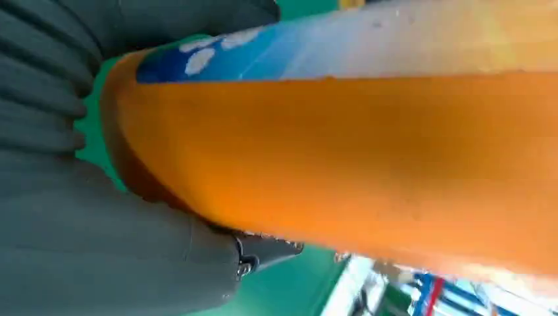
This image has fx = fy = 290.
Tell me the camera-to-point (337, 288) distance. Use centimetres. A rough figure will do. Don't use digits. sixty-eight centimetres
